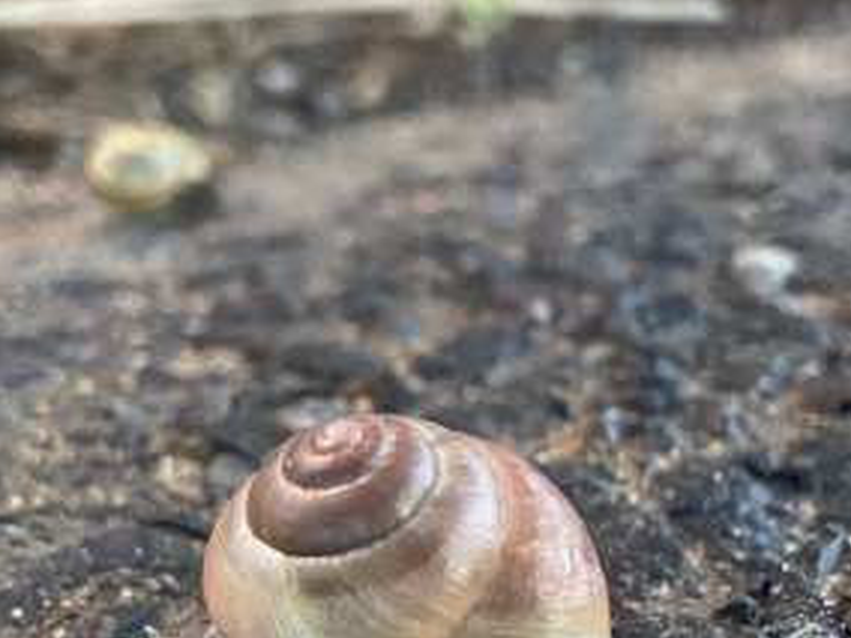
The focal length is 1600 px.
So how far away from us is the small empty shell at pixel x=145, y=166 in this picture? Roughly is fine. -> Around 0.23 metres.
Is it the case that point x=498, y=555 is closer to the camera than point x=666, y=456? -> Yes.
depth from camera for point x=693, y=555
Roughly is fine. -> Around 0.15 metres.
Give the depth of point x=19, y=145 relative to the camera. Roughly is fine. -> Around 0.26 metres.
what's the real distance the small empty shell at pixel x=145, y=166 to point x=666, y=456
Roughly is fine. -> Around 0.10 metres.
